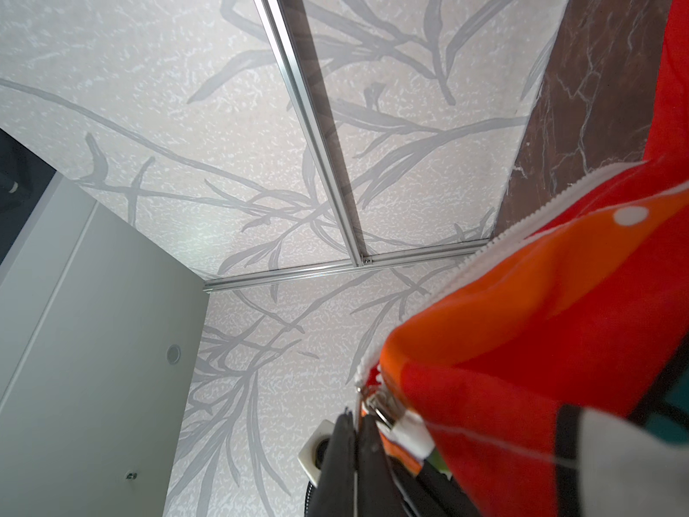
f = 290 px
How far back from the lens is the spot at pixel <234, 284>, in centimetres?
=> Roughly 102.3 centimetres.
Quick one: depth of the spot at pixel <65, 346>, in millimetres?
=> Roughly 1563 millimetres.
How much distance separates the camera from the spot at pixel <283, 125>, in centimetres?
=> Roughly 56.1 centimetres.
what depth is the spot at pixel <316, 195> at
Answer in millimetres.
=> Roughly 714 millimetres.
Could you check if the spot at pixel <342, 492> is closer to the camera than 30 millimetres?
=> No.
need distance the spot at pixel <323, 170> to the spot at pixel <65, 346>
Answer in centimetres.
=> Roughly 181.7 centimetres.
